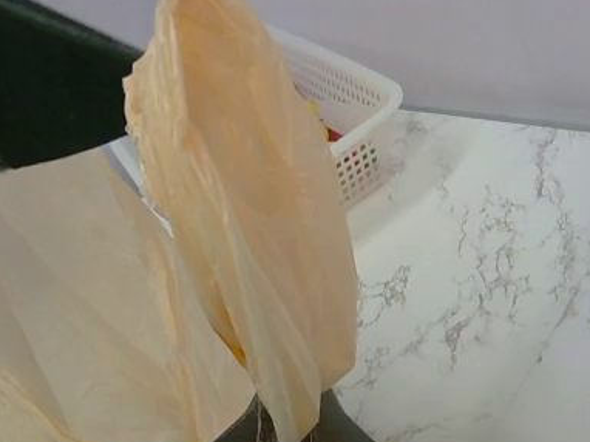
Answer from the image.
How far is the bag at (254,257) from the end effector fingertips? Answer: Approx. 0.051 meters
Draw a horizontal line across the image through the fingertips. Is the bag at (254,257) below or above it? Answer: Above
